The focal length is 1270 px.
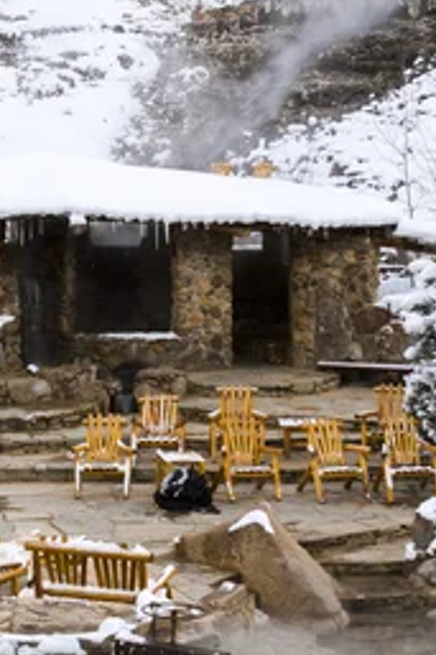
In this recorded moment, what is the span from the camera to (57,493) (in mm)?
14146

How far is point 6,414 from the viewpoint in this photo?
16.6 meters

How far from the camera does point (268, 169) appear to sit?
22.8 meters

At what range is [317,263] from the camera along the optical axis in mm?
20062

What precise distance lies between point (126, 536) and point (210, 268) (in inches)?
311

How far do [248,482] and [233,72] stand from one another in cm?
1510

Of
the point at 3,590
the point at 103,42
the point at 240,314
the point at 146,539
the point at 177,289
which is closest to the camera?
the point at 3,590

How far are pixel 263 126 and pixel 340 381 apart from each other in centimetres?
857

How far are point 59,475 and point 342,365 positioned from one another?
20.6 feet

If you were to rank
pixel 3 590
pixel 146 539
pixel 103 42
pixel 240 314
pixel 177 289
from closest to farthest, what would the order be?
1. pixel 3 590
2. pixel 146 539
3. pixel 177 289
4. pixel 240 314
5. pixel 103 42

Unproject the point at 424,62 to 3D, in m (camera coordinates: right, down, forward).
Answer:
(4.49, -5.78, 27.75)

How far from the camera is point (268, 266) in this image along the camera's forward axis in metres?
23.9

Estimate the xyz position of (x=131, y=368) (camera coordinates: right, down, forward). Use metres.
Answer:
(-1.31, 0.61, 19.22)

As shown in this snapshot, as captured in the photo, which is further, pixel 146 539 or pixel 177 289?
pixel 177 289

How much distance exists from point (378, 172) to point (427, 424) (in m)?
12.6

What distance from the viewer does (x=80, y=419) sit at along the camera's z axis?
16933 mm

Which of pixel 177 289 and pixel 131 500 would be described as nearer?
pixel 131 500

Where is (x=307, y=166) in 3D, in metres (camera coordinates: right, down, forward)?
(1.79, -3.24, 25.65)

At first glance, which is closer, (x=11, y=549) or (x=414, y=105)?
(x=11, y=549)

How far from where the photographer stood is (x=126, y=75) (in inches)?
1086

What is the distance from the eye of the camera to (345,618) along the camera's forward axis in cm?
1065

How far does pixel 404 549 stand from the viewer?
1244 cm

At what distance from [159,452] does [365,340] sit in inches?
269
